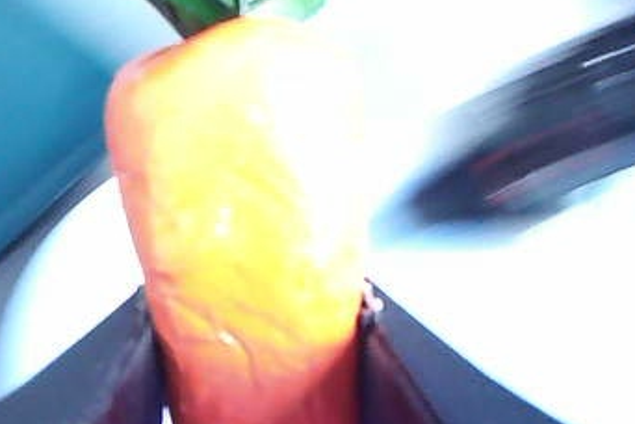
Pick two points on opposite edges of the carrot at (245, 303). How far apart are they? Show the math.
Actual size ≈ 3.0 cm
Opposite edges: (150, 315), (364, 290)
Size in pixels = √((364 − 150)² + (315 − 290)²) = 215 px
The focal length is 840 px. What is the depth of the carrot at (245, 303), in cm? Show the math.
Depth = focal length × actual size / size in pixels = 840 × 3.0 / 215 = 11.7 cm
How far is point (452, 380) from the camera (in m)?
0.095
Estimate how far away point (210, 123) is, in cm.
10.8
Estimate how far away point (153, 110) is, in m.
0.110
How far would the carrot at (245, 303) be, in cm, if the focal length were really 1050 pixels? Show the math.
Depth = focal length × actual size / size in pixels = 1050 × 3.0 / 215 = 14.7 cm
